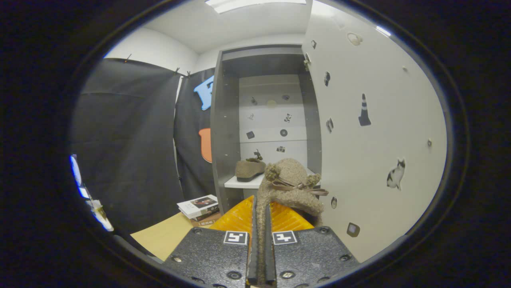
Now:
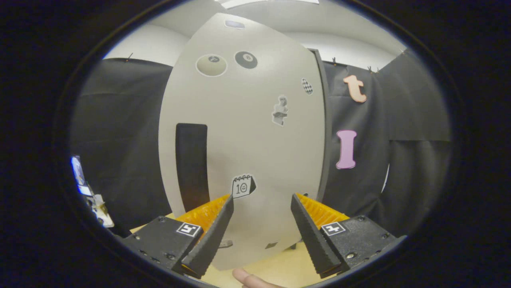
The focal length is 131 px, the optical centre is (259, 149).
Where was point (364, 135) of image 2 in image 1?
hidden
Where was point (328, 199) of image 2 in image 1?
hidden
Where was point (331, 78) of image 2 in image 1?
hidden
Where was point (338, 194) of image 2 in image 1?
hidden
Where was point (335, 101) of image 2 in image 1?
hidden
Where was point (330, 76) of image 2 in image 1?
hidden
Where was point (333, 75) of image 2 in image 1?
hidden
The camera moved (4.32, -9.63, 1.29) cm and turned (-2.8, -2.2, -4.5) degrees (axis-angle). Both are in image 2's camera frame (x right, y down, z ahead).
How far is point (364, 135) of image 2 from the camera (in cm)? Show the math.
Same point in image 1: hidden, so can't triangulate
Depth by eye ≈ 73.5 cm
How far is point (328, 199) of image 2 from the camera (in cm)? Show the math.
Same point in image 1: hidden, so can't triangulate
Depth by eye ≈ 86.1 cm
